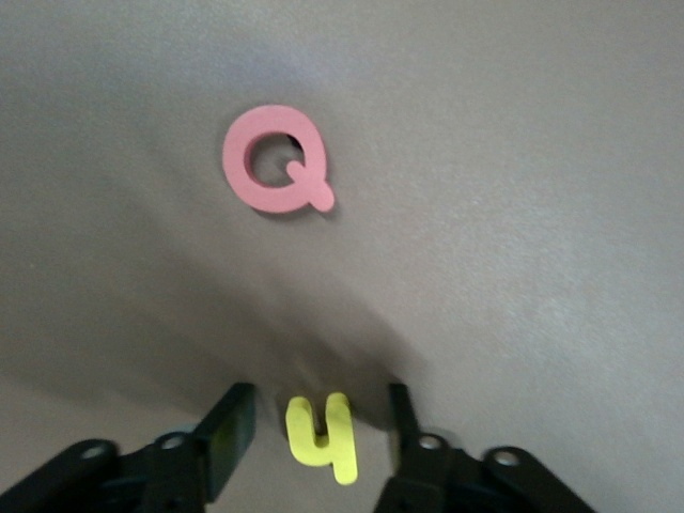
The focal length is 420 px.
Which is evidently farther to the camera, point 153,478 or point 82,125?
point 82,125

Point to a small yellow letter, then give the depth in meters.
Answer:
(341,438), 0.147 meters

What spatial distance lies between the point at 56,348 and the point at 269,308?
77mm

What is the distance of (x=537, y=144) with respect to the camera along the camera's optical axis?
5.35 inches

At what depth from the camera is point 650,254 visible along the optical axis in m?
0.14

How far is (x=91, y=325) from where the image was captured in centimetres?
14.4

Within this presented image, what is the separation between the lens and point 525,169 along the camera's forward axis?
0.451 feet

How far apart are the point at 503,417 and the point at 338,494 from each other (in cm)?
7.1

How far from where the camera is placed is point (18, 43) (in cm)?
12.5

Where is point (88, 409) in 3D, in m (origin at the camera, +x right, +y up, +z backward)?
(-0.094, -0.054, -0.150)

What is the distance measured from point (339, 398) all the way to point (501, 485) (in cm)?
6.4

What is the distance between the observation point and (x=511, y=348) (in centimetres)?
15.1

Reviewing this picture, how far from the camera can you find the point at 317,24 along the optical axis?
126 mm

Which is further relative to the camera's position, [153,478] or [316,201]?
[316,201]

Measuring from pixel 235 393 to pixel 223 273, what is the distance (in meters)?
0.04

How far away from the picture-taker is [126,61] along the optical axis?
0.13 meters

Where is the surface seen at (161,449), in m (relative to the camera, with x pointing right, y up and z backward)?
(-0.050, -0.051, -0.111)
